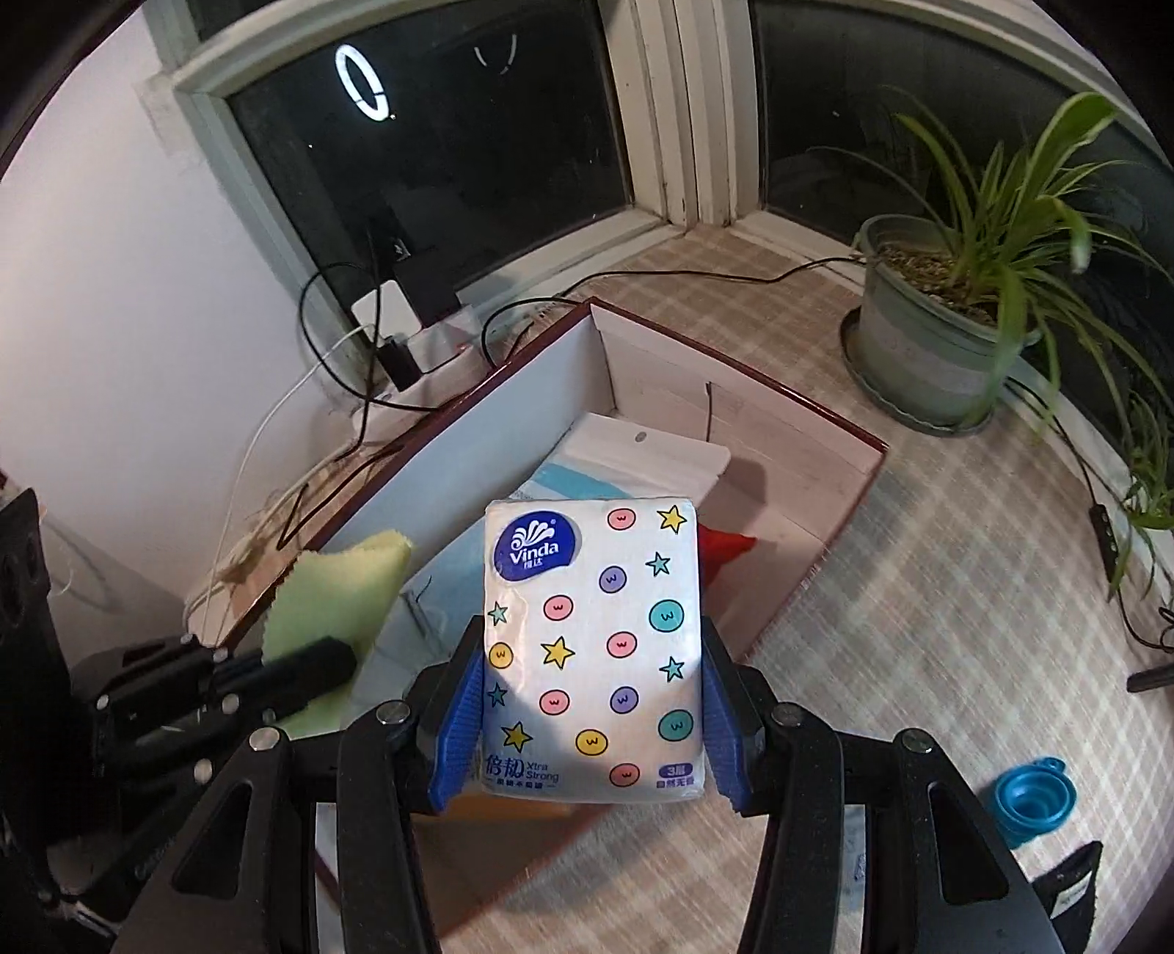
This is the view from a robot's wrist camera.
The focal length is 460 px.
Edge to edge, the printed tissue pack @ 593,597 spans 4.8 centimeters.
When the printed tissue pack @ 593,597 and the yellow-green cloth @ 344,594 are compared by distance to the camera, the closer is the printed tissue pack.
